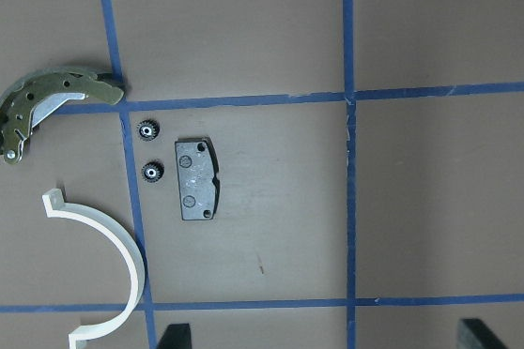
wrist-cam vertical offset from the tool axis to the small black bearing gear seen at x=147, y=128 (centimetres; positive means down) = -7.2
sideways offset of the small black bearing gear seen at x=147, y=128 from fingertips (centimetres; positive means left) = 16.1
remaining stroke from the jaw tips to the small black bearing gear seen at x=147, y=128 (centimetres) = 30.7
